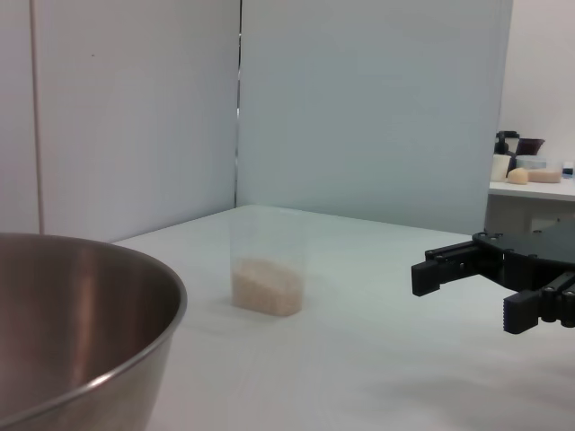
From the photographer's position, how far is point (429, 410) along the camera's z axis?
31.3 cm

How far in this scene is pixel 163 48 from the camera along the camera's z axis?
26.18 inches

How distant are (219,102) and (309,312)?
442 millimetres

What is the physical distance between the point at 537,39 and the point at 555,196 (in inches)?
36.61

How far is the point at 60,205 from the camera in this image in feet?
1.84

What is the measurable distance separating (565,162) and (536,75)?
0.36 meters

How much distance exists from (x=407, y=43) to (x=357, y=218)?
10.25 inches

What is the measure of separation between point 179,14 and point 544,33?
192.3 centimetres

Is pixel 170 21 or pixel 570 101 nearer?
pixel 170 21

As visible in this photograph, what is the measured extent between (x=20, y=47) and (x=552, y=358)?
0.50 m

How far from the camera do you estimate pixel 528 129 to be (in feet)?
7.33

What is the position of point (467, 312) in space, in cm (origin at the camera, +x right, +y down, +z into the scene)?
(15.8, 8.0, 46.8)

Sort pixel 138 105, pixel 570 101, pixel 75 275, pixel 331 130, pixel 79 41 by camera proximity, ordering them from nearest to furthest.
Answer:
pixel 75 275, pixel 79 41, pixel 138 105, pixel 331 130, pixel 570 101

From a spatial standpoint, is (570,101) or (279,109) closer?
(279,109)

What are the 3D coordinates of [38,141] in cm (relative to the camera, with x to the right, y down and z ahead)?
(-23.1, -7.3, 52.5)

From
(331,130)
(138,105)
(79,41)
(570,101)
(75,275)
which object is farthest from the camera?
(570,101)

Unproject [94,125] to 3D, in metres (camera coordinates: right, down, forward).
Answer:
(-0.198, -0.098, 0.584)

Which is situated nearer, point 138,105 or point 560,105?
point 138,105

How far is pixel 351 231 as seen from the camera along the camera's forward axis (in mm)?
752

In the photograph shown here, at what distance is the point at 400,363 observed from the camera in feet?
1.21

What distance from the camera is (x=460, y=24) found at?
2.404 ft

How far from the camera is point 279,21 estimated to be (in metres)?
0.81

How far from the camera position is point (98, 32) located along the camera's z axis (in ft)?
1.86
